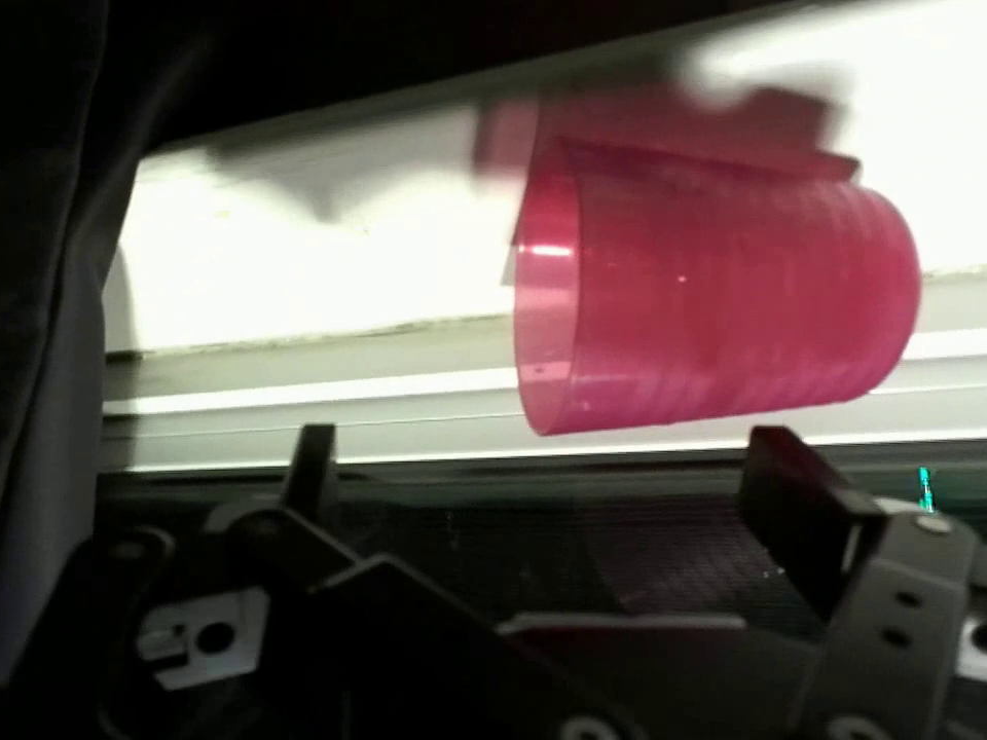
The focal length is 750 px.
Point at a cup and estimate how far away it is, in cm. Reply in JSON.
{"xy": [717, 293], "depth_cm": 17.3}
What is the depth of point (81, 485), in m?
0.255
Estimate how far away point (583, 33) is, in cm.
23.8
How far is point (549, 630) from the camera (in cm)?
9.4
